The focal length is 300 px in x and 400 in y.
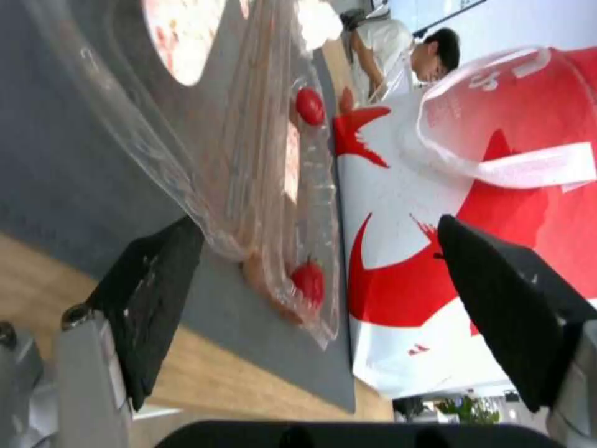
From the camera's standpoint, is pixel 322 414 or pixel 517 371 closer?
pixel 517 371

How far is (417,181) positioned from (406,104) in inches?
3.95

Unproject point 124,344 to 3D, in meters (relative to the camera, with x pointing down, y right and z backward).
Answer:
(0.022, -0.042, -0.072)

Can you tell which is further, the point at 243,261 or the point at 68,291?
the point at 243,261

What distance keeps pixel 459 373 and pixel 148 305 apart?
0.326 m

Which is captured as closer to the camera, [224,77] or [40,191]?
[40,191]

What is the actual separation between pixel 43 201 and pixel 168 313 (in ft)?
0.147

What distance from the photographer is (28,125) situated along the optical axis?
8.9cm

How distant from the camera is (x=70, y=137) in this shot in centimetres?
10.0

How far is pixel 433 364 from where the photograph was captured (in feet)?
0.991

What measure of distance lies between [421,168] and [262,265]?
23.0cm

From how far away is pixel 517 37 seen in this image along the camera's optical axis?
2.780 metres

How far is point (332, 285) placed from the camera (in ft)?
0.906

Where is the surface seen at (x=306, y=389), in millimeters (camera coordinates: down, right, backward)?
(94, 6, -226)

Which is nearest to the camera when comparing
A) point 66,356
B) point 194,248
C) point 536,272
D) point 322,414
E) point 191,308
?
point 66,356

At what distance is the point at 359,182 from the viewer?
0.388 m

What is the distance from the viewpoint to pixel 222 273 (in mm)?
160

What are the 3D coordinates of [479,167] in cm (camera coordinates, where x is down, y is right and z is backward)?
(-3.7, 15.9, -26.3)

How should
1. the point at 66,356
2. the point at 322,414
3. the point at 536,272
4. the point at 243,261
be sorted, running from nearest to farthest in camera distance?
the point at 66,356 → the point at 536,272 → the point at 243,261 → the point at 322,414

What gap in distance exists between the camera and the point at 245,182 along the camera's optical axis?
0.185 m

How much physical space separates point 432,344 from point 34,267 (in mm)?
308

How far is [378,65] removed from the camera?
1.782 meters

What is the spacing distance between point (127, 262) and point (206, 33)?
132 millimetres
